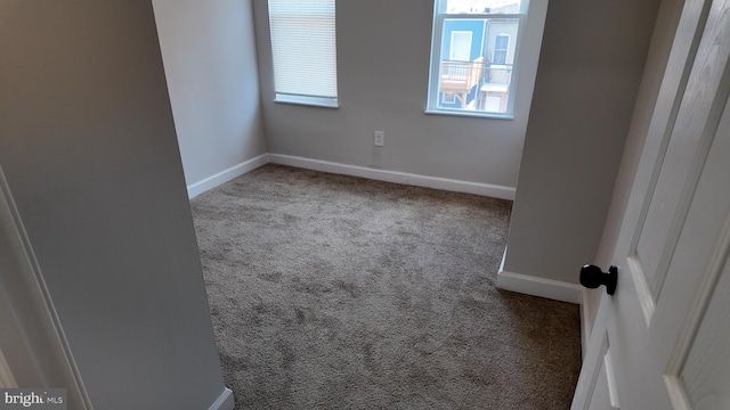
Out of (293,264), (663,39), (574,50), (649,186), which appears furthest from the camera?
(293,264)

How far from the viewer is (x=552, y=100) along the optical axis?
6.04ft

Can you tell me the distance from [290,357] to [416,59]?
260cm

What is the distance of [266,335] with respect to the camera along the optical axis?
1.93 m

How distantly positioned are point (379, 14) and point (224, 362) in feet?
9.56

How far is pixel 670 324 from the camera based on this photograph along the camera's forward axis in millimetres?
537

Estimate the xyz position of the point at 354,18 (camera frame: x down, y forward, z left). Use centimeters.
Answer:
(-162, 347, 9)

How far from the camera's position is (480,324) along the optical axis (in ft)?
6.58

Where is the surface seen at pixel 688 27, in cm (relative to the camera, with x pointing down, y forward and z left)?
(-29, 66, -53)

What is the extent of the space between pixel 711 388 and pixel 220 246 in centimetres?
266

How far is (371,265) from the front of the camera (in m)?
2.51

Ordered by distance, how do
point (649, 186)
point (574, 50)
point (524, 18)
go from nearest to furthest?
point (649, 186) < point (574, 50) < point (524, 18)

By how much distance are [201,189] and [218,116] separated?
0.69 m

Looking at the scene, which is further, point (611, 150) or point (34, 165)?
point (611, 150)

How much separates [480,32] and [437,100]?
2.07 ft

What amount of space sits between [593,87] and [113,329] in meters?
1.99

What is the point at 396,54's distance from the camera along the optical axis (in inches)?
135

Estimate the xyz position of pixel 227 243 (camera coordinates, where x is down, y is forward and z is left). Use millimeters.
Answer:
(265, 2762, 952)

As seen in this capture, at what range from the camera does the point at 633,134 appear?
1643mm

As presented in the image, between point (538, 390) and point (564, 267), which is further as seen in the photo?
point (564, 267)

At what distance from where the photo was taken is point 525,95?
3.15 metres

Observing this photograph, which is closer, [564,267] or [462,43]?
[564,267]

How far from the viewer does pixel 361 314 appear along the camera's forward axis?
207 centimetres
